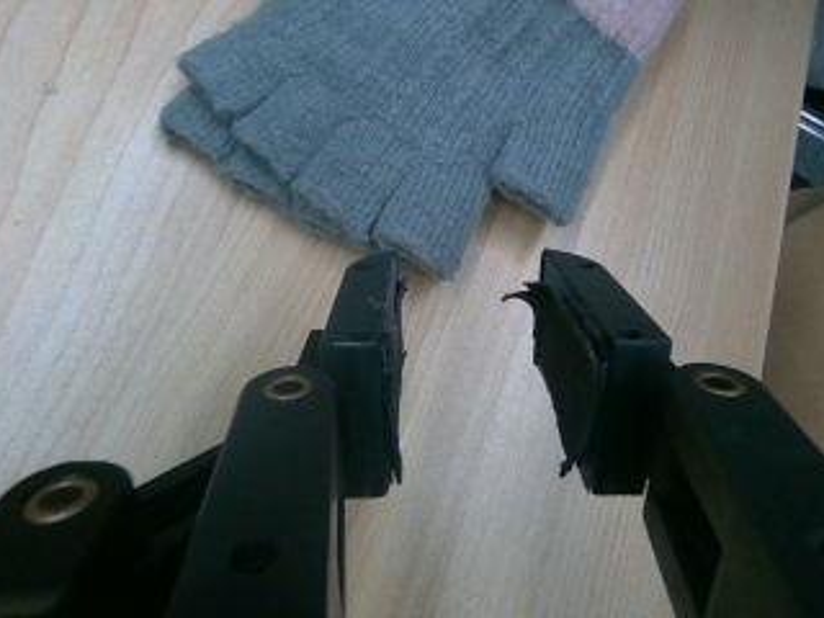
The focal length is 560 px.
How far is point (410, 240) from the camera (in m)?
0.158
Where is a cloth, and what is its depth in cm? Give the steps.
Position in the image: (374, 109)
Opposite edges: (173, 137), (603, 137)
Apparent span = 603 − 173 = 430 px
Real span ≈ 12.9 cm
Distance from the camera = focal length × real span ÷ apparent span = 560 × 12.9 ÷ 430 = 16.8 cm
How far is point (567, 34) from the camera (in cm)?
19.7
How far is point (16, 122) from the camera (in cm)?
15.1
